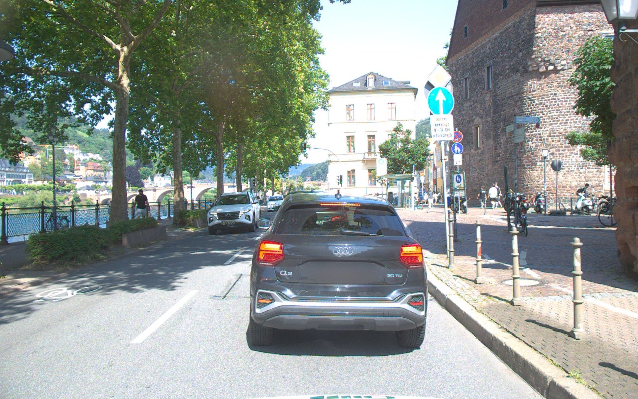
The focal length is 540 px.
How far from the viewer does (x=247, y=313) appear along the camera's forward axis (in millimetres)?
4861

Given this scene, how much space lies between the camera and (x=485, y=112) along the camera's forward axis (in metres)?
47.1

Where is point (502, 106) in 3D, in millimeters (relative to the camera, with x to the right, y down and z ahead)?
(14565, -6973, 43790)

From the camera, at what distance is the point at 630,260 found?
792 cm

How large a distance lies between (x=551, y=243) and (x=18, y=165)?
19.9m

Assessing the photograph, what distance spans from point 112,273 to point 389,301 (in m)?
8.25

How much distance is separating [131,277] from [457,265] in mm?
6208

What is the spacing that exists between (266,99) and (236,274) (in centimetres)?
3298

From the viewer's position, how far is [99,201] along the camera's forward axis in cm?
2467

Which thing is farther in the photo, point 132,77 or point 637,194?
point 132,77

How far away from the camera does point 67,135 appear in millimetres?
22638

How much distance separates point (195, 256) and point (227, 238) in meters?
5.51

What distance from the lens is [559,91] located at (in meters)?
38.8

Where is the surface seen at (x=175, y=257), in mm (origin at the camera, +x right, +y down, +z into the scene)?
(-3832, 1499, 13868)

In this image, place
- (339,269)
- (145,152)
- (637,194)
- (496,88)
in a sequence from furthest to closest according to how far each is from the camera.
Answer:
(496,88) → (145,152) → (637,194) → (339,269)

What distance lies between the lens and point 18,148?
2102 cm

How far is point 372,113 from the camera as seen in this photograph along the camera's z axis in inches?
2721

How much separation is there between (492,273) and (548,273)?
2.82ft

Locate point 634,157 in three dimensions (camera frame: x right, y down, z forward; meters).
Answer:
(4.31, -0.51, 7.44)

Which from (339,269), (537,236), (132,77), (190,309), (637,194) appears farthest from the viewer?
(132,77)

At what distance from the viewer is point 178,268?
1150 cm

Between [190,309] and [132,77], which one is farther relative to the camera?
[132,77]

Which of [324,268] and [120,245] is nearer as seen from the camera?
[324,268]
